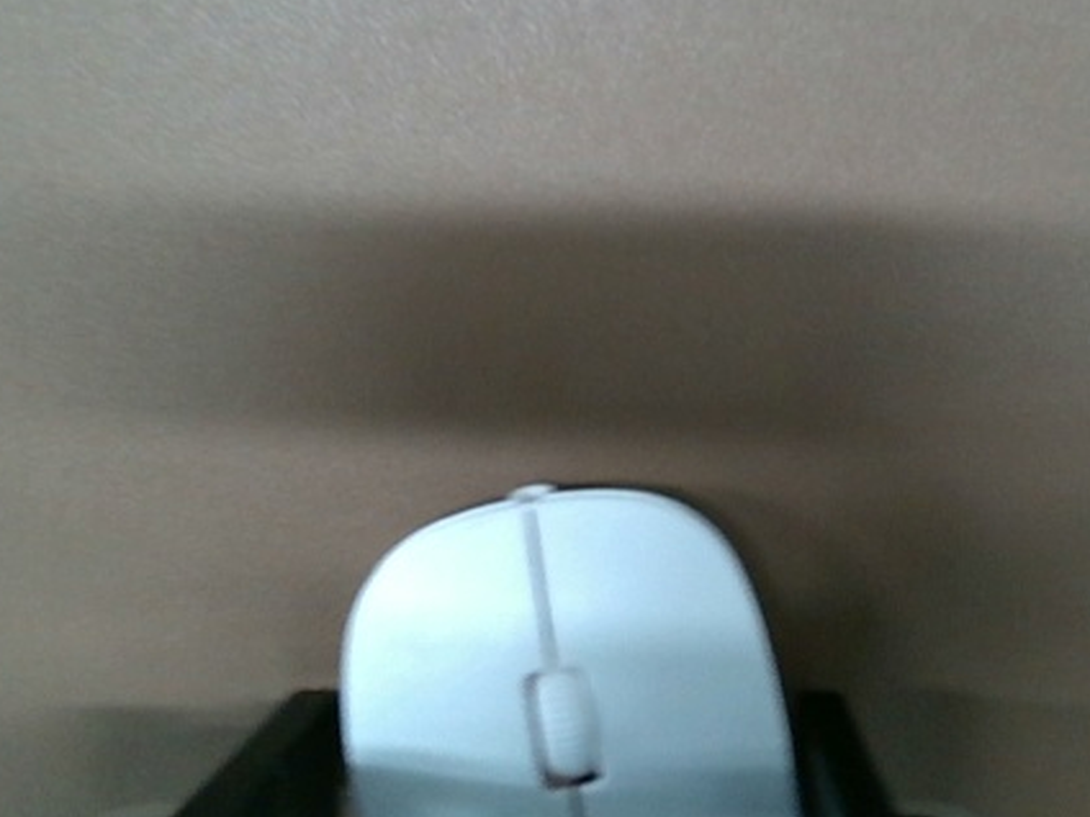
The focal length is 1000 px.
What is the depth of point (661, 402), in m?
0.14
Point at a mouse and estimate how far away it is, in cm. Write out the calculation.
Location: (564, 730)
Endpoints: (347, 768), (781, 701)
Span in the image = √((781 - 347)² + (768 - 701)²) = 439 px
Real span ≈ 5.8 cm
Depth = focal length · real span / span in the image = 1000 · 5.8 / 439 = 13.2 cm
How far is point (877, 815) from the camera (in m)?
0.12
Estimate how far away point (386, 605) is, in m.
0.13
